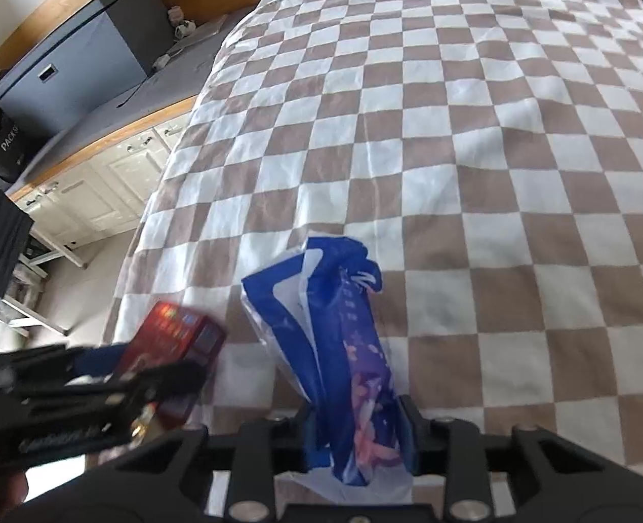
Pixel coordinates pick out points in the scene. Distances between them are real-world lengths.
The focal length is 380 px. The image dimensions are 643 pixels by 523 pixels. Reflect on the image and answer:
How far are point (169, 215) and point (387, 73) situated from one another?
0.23 m

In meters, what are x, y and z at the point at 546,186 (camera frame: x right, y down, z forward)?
(0.147, -0.055, 0.217)

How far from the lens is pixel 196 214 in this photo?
29.2 centimetres

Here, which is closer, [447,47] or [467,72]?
[467,72]

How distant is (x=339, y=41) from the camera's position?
1.270 feet

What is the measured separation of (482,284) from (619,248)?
0.320ft

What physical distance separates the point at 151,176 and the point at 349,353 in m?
1.32

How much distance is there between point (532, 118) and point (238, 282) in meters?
0.25

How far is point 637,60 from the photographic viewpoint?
0.874 ft

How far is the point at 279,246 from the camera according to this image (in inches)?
9.76

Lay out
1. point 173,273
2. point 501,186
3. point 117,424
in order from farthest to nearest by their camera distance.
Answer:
point 173,273 > point 501,186 > point 117,424

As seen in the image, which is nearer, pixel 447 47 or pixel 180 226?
pixel 180 226

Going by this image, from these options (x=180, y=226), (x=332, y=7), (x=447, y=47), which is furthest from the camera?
(x=332, y=7)

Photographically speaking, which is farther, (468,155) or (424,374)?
(468,155)

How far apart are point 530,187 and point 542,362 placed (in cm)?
11.8

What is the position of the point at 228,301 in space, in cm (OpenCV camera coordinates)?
(-6.0, 2.5, 23.9)

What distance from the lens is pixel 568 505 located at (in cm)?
4.3

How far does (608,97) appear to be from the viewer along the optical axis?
0.25 m

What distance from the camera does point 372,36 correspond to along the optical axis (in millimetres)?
376

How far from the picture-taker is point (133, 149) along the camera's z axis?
110.8 centimetres

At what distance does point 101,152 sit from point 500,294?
130.8 cm

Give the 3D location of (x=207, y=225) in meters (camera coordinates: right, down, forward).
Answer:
(-0.088, -0.029, 0.280)

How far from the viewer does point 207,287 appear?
0.820 ft
